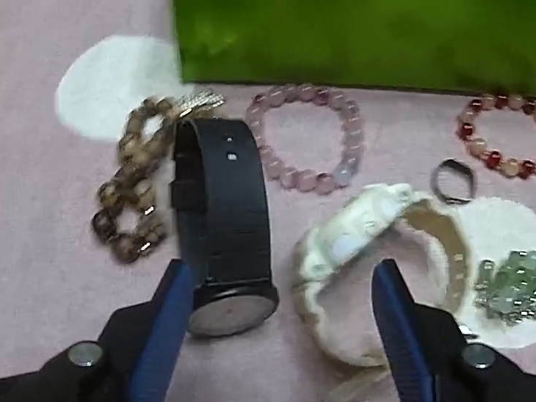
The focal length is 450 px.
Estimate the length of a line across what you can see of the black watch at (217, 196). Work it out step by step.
True size ≈ 7.0 cm
Edge pixels: (208, 119), (235, 332)
Size in pixels = √((235 − 208)² + (332 − 119)²) = 215 px
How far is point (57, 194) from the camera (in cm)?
17.4
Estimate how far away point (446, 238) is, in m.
0.158
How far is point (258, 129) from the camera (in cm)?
19.9
